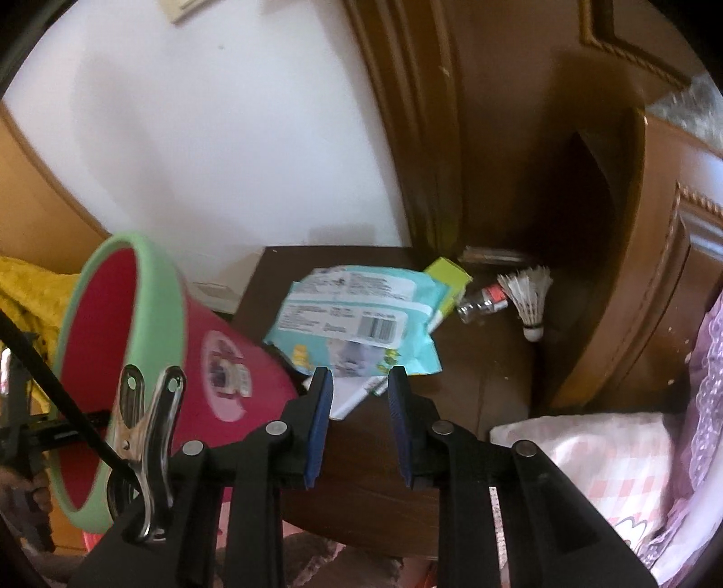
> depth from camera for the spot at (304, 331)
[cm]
~31.7 cm
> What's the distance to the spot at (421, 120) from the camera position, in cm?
~19.0 cm
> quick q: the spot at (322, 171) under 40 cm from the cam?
yes
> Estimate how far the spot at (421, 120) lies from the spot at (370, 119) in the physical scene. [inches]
~2.9 in
